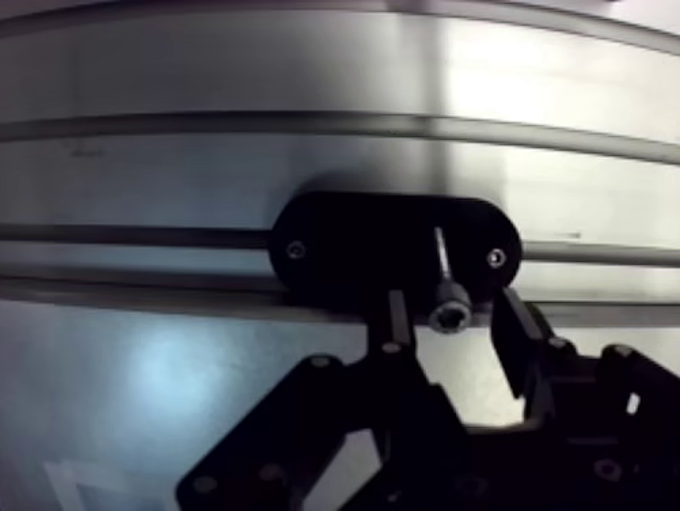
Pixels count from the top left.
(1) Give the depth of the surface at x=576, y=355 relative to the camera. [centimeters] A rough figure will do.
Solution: Its depth is about 13 cm.
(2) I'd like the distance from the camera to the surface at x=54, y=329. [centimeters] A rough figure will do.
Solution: Somewhere near 23 cm.
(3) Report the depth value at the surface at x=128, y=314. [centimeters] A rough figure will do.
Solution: The surface at x=128, y=314 sits about 22 cm away.
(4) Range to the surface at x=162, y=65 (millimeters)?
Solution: Its depth is about 196 mm.
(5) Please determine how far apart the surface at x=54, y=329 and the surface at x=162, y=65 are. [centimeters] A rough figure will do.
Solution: Approximately 14 cm.
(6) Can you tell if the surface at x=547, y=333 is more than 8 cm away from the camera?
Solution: Yes.
